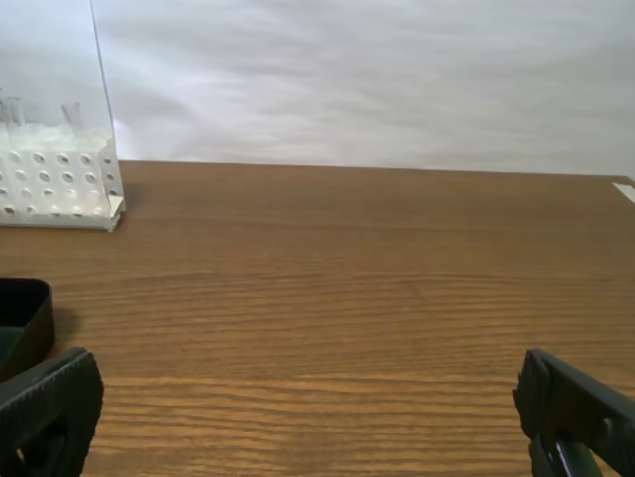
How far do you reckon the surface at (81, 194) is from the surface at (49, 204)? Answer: 3.5 cm
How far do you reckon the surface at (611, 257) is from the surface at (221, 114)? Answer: 50.3 cm
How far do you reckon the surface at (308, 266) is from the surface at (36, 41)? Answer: 43.6 cm
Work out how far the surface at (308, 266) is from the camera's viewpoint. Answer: 41.9 cm
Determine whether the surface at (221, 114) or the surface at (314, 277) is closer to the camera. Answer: the surface at (314, 277)
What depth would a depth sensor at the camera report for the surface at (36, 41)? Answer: 51.5 cm
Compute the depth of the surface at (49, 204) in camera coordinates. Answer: 42.3 cm
